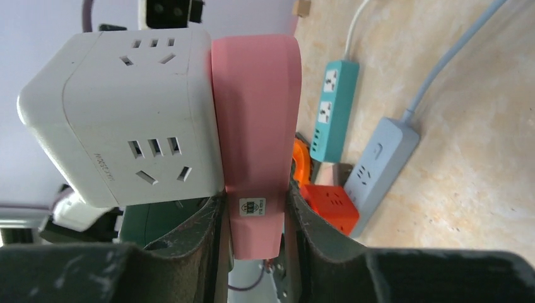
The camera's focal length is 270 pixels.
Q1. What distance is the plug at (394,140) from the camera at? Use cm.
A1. 29.7 centimetres.

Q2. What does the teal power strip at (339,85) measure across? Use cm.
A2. 5.3 centimetres.

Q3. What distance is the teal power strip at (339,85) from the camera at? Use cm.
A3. 40.9 centimetres.

